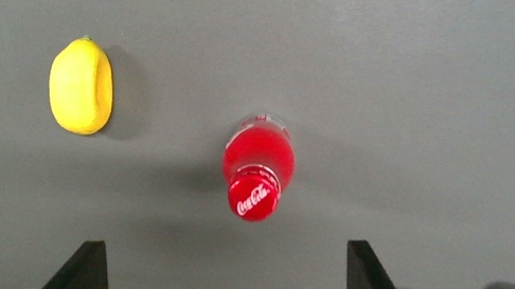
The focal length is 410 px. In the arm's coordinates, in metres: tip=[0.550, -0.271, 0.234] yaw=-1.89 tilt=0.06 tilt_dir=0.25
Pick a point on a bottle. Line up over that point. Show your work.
Bottle: at (258, 163)
Going straight down, the gripper lands at: (232, 203)
Gap right in the picture: about 0.013 m
Gap up in the picture: about 0.017 m
Picture right, in the arm's axes = (cos(yaw), sin(yaw)) = (cos(-1.89), sin(-1.89)) = (-0.314, -0.949)
Picture up, in the arm's axes = (-sin(yaw), cos(yaw)) = (0.949, -0.314)
Move = gap right * picture right + gap up * picture up = 0.013 * (-0.314, -0.949) + 0.017 * (0.949, -0.314) = (0.012, -0.018) m
Target = tip + move = (0.550, -0.271) + (0.012, -0.018) = (0.562, -0.289) m
Distance to move = sqrt(0.012^2 + (-0.018)^2) = 0.022 m
Lined up before the move (within 0.02 m)? 0.022 >= 0.02, so no
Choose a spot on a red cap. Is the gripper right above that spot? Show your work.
Red cap: at (253, 190)
Going straight down, the gripper lands at: (232, 203)
Gap right in the picture: about 0.011 m
Gap up in the picture: about 0.007 m
Picture right, in the arm's axes = (cos(yaw), sin(yaw)) = (cos(-1.89), sin(-1.89)) = (-0.314, -0.949)
Picture up, in the arm's axes = (-sin(yaw), cos(yaw)) = (0.949, -0.314)
Move = gap right * picture right + gap up * picture up = 0.011 * (-0.314, -0.949) + 0.007 * (0.949, -0.314) = (0.003, -0.013) m
Target = tip + move = (0.550, -0.271) + (0.003, -0.013) = (0.553, -0.284) m
Distance to move = sqrt(0.003^2 + (-0.013)^2) = 0.013 m
Lined up (within 0.02 m)? 0.013 < 0.02, so yes
